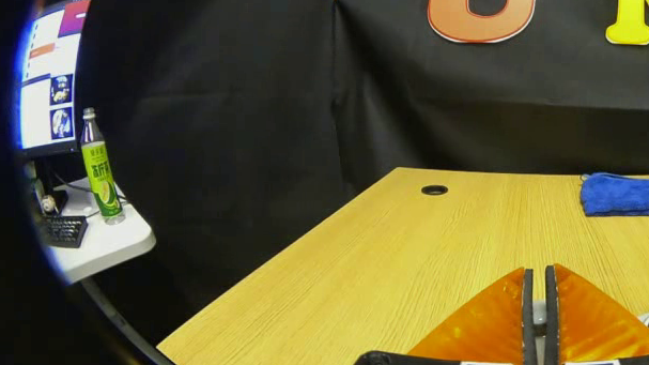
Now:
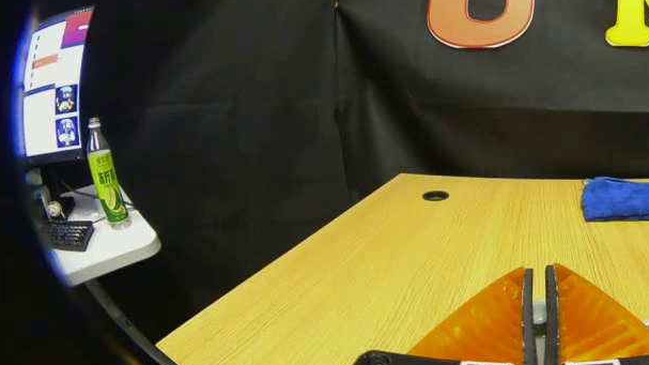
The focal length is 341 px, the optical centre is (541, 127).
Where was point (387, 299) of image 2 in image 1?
[393, 294]
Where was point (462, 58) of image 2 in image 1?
[462, 52]
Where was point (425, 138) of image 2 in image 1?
[422, 132]
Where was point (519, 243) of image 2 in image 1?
[521, 238]
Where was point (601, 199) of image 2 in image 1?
[600, 194]
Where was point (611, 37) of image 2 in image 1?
[610, 35]
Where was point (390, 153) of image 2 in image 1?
[387, 147]
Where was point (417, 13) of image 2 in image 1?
[417, 7]
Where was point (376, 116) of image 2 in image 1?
[373, 110]
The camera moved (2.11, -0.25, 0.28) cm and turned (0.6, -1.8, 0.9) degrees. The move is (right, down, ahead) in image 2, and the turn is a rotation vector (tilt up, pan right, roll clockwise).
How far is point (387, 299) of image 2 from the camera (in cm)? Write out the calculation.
Same point in image 1: (393, 294)
Lens distortion: too large to triangulate
Depth by eye ≈ 29.9 cm
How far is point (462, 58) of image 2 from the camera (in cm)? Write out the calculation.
Same point in image 1: (462, 52)
Lens distortion: too large to triangulate
Depth by eye ≈ 77.9 cm
